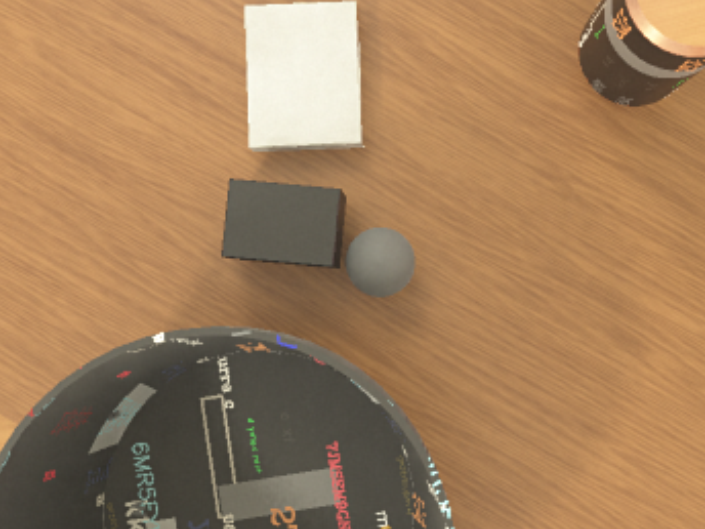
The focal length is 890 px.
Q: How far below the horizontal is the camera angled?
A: Around 86°
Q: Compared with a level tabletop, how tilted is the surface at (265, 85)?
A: Around 0°
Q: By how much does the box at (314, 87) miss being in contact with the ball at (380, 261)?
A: Around 50 millimetres
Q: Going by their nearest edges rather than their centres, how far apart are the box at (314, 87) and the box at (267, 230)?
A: Around 22 millimetres
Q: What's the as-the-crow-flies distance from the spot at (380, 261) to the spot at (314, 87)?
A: Around 111 millimetres
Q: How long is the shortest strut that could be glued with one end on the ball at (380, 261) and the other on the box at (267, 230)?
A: Around 5 millimetres
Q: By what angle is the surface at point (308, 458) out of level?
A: Around 0°
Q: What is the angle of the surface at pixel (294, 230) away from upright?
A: Around 90°
